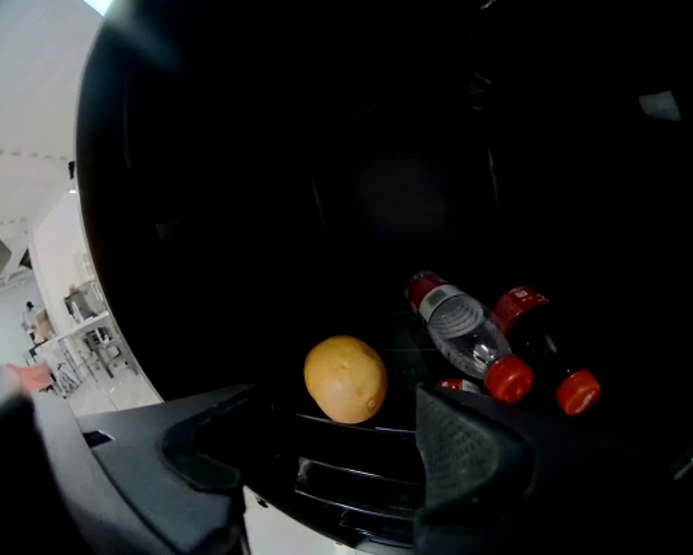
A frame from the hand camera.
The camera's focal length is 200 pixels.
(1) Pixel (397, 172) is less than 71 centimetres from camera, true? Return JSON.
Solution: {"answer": true}
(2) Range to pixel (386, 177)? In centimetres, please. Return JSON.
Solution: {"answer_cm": 29.8}
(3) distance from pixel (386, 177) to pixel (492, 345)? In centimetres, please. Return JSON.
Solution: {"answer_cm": 27.0}
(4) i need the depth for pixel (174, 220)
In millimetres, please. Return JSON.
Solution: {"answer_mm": 132}
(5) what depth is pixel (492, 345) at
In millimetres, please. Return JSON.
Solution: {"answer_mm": 152}
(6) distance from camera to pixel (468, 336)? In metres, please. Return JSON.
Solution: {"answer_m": 0.182}
